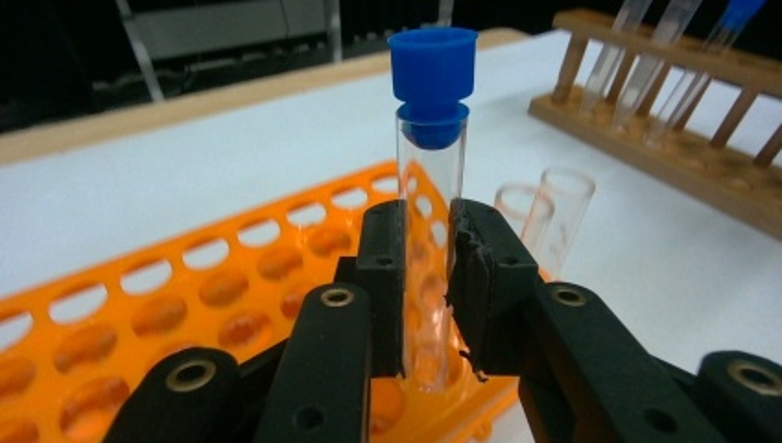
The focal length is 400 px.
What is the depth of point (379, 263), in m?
0.079
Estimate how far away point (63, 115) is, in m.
1.403
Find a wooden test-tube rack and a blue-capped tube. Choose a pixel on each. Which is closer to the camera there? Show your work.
Wooden test-tube rack: at (725, 178), depth ≈ 27.6 cm
Blue-capped tube: at (432, 52), depth ≈ 6.0 cm
Compare the depths: 6.0 < 27.6
Answer: blue-capped tube
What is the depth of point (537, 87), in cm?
41.6
